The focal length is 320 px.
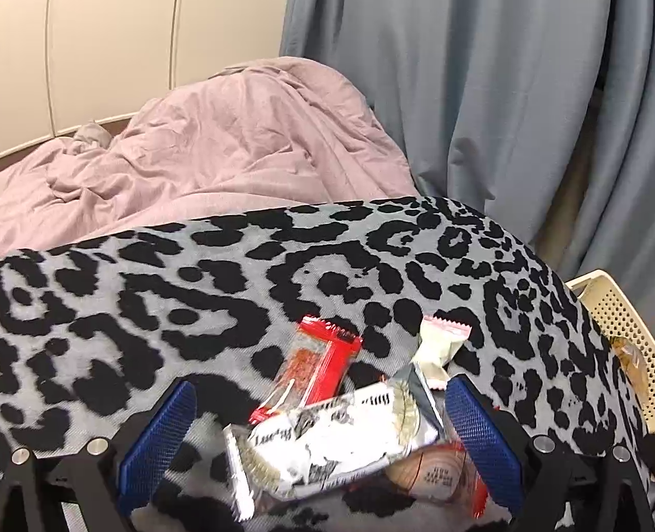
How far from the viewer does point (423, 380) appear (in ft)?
0.403

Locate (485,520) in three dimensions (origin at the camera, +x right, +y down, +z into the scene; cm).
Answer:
(8.2, 12.6, 10.5)

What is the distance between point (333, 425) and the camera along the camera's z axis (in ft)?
0.373

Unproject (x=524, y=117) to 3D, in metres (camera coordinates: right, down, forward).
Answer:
(0.331, -0.256, 0.415)

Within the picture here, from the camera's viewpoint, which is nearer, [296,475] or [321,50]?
[296,475]

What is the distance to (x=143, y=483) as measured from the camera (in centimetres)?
5.8

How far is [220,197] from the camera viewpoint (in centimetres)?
42.3

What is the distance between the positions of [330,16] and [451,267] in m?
1.093

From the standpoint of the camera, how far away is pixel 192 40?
0.785 m

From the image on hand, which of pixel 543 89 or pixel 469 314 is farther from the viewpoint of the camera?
pixel 543 89

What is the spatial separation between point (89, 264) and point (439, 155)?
0.658 meters

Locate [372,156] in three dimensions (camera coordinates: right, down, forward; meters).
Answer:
(0.107, -0.259, 0.713)

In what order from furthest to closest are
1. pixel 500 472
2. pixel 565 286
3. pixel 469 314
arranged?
1. pixel 565 286
2. pixel 469 314
3. pixel 500 472

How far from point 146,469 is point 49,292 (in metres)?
0.157

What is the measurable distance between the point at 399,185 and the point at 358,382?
1.943 ft

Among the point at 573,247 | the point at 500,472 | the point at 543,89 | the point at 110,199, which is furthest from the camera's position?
the point at 110,199

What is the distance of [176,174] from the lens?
0.566m

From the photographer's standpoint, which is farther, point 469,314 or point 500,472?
point 469,314

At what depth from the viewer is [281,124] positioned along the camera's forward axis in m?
0.624

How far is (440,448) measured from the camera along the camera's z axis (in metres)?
0.112

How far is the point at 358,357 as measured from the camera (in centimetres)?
16.8

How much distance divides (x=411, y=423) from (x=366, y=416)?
0.018 m

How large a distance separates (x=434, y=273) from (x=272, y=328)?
0.134 m
